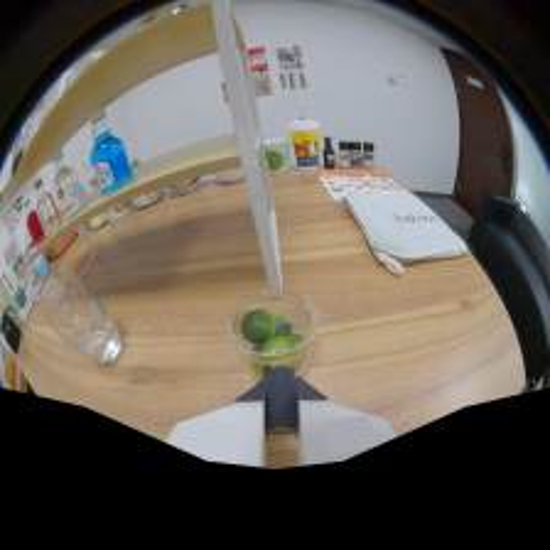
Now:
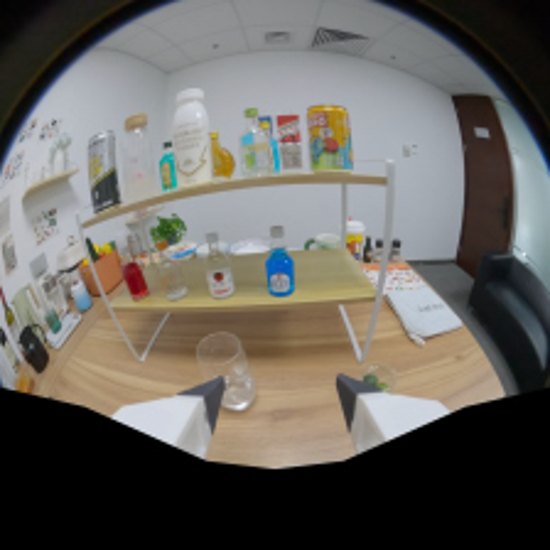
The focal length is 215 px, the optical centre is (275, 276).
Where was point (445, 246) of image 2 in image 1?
[441, 181]
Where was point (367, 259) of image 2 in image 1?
[328, 164]
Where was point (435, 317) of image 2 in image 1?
[424, 233]
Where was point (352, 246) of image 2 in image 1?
[304, 148]
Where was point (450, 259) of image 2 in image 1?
[447, 194]
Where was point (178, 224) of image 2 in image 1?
hidden
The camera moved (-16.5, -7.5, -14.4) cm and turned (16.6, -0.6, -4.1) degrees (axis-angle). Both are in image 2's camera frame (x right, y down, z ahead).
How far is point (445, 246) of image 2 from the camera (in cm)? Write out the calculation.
Match in image 1: (441, 181)
Lens distortion: too large to triangulate
Depth ≈ 212.9 cm
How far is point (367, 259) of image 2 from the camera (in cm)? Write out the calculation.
Match in image 1: (328, 164)
Lens distortion: too large to triangulate
Depth ≈ 74.2 cm
